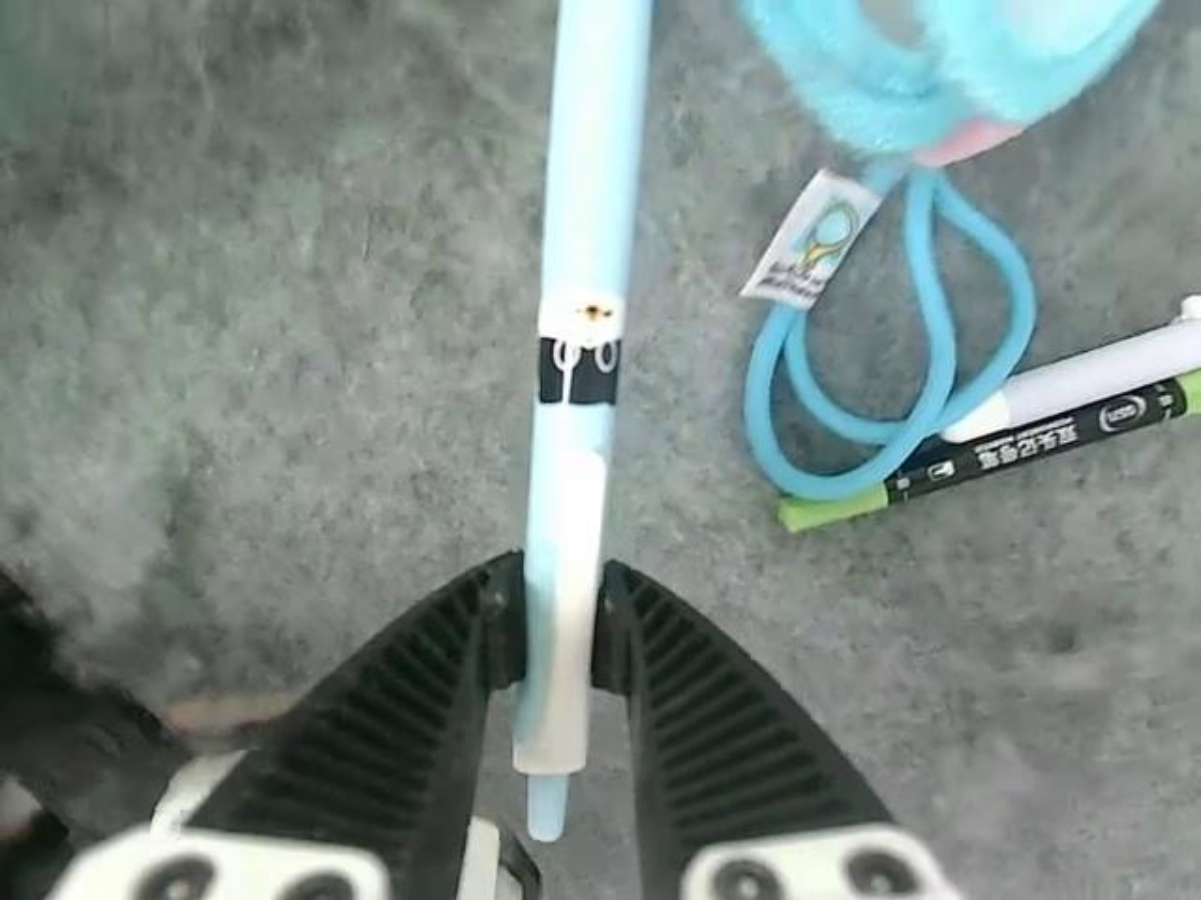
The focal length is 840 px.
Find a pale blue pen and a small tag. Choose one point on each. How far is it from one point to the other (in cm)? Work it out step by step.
Pale blue pen: pixel (586, 284), depth ≈ 11.4 cm
Small tag: pixel (809, 240), depth ≈ 19.2 cm
Offset in the image plane ≈ 5.4 cm
Depth offset = 19.2 − 11.4 = 7.8 cm
Total distance = √(offset in the image plane² + depth offset²) = √(5.4² + 7.8²) = 9.5 cm
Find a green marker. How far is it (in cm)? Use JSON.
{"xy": [862, 505], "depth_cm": 21.6}
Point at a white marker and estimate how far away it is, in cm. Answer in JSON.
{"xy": [1106, 368], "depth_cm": 21.4}
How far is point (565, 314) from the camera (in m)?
0.12
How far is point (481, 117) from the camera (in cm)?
18.8
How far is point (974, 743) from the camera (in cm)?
24.3
